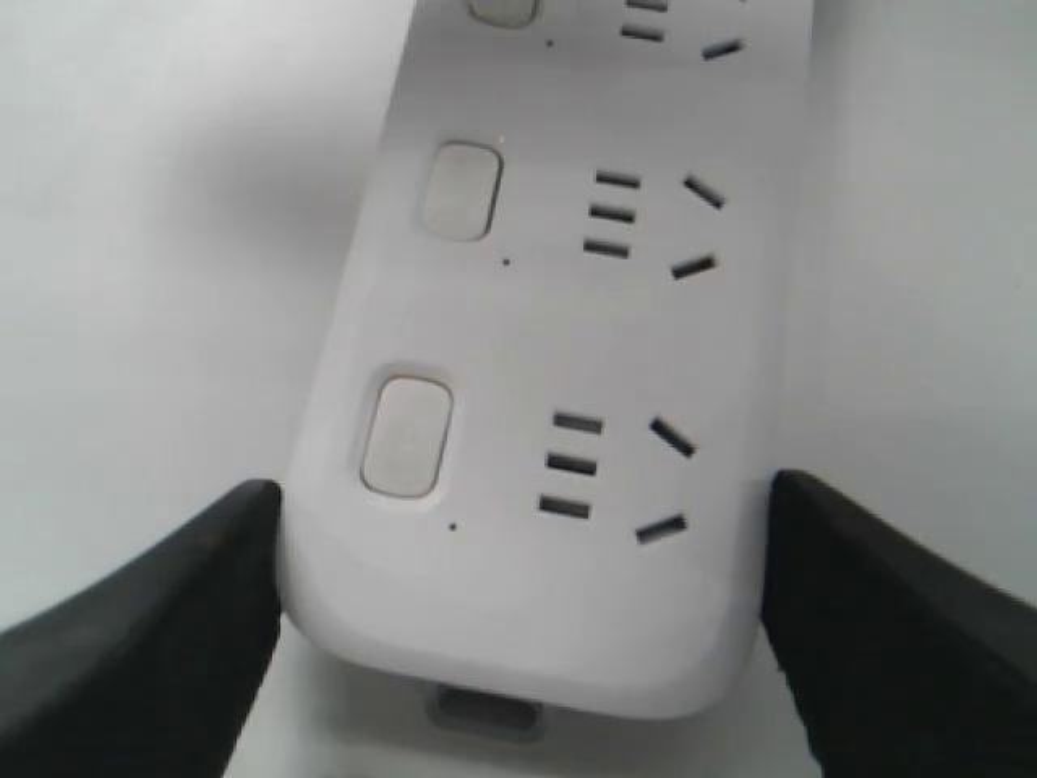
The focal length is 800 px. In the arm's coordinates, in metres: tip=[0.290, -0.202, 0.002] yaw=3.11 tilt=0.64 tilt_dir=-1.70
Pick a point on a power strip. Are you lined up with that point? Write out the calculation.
Power strip: pixel (524, 511)
Spot straight below the gripper: (526, 565)
Error right in the picture ≈ -0.001 m
Error up in the picture ≈ 0.007 m
Picture right, in the arm's axes = (cos(yaw), sin(yaw)) = (cos(3.11), sin(3.11)) = (-1.000, 0.032)
Picture up, in the arm's axes = (-sin(yaw), cos(yaw)) = (-0.032, -1.000)
Move = error right * picture right + error up * picture up = -0.001 * (-1.000, 0.032) + 0.007 * (-0.032, -1.000) = (0.001, -0.007) m
Goal = tip + move = (0.290, -0.202) + (0.001, -0.007) = (0.291, -0.209) m
Length of the move = sqrt(0.001^2 + (-0.007)^2) = 0.007 m
Lined up (within 0.02 m)? 0.007 < 0.02, so yes
